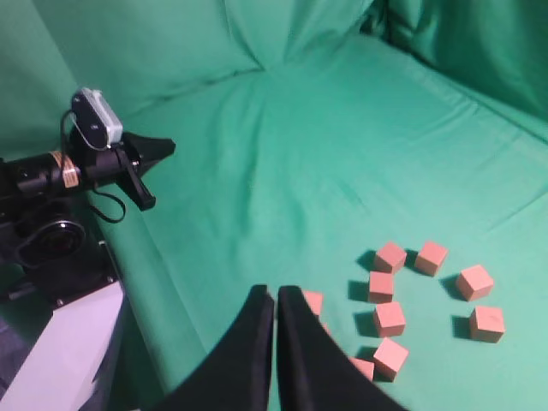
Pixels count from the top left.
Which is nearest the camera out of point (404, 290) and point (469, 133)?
point (404, 290)
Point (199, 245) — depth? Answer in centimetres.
63.7 centimetres
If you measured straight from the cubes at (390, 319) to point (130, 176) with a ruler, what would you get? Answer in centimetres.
36.7 centimetres
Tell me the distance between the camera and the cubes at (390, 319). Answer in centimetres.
50.5 centimetres
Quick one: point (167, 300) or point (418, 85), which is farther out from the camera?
point (418, 85)
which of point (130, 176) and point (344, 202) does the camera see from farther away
point (344, 202)
